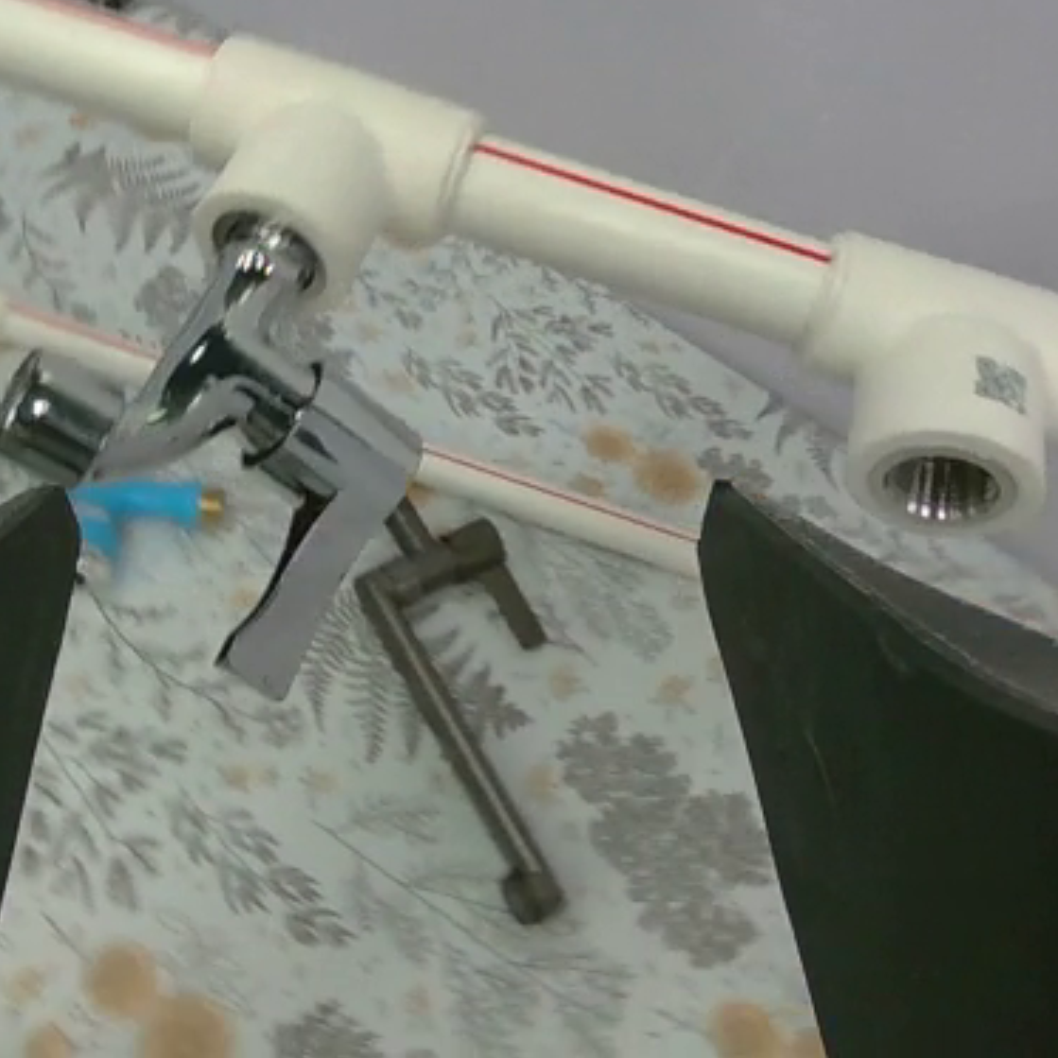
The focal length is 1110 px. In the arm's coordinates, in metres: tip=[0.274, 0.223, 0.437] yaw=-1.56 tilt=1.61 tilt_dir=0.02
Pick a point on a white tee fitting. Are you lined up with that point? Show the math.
White tee fitting: pixel (968, 364)
Where the gripper would land, going straight down: below the image
Gap right in the image ≈ 0.122 m
Gap up in the image ≈ 0.064 m
Image right, in the arm's axes = (cos(yaw), sin(yaw)) = (cos(-1.56), sin(-1.56)) = (0.011, -1.000)
Image up, in the arm's axes = (-sin(yaw), cos(yaw)) = (1.000, 0.011)
Move = gap right × image right + gap up × image up = 0.122 × (0.011, -1.000) + 0.064 × (1.000, 0.011) = (0.065, -0.121) m
Goal = tip + move = (0.274, 0.223) + (0.065, -0.121) = (0.339, 0.102) m
Distance to move = √(0.065² + (-0.121)²) = 0.137 m
Lined up (within 0.02 m)? 0.137 ≥ 0.02, so no
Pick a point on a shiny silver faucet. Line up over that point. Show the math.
Shiny silver faucet: pixel (321, 438)
Where the gripper would land, going straight down: below the image
Gap right in the image ≈ -0.005 m
Gap up in the image ≈ 0.057 m
Image right, in the arm's axes = (cos(yaw), sin(yaw)) = (cos(-1.56), sin(-1.56)) = (0.011, -1.000)
Image up, in the arm's axes = (-sin(yaw), cos(yaw)) = (1.000, 0.011)
Move = gap right × image right + gap up × image up = -0.005 × (0.011, -1.000) + 0.057 × (1.000, 0.011) = (0.057, 0.006) m
Goal = tip + move = (0.274, 0.223) + (0.057, 0.006) = (0.331, 0.229) m
Distance to move = √(0.057² + 0.006²) = 0.057 m
Lined up to begin with (within 0.02 m)? 0.057 ≥ 0.02, so no
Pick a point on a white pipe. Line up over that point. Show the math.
White pipe: pixel (667, 251)
Where the gripper would land, going straight down: below the image
Gap right in the image ≈ 0.068 m
Gap up in the image ≈ 0.099 m
Image right, in the arm's axes = (cos(yaw), sin(yaw)) = (cos(-1.56), sin(-1.56)) = (0.011, -1.000)
Image up, in the arm's axes = (-sin(yaw), cos(yaw)) = (1.000, 0.011)
Move = gap right × image right + gap up × image up = 0.068 × (0.011, -1.000) + 0.099 × (1.000, 0.011) = (0.100, -0.067) m
Goal = tip + move = (0.274, 0.223) + (0.100, -0.067) = (0.374, 0.156) m
Distance to move = √(0.100² + (-0.067)²) = 0.120 m
Lined up to begin with (within 0.02 m)? 0.120 ≥ 0.02, so no
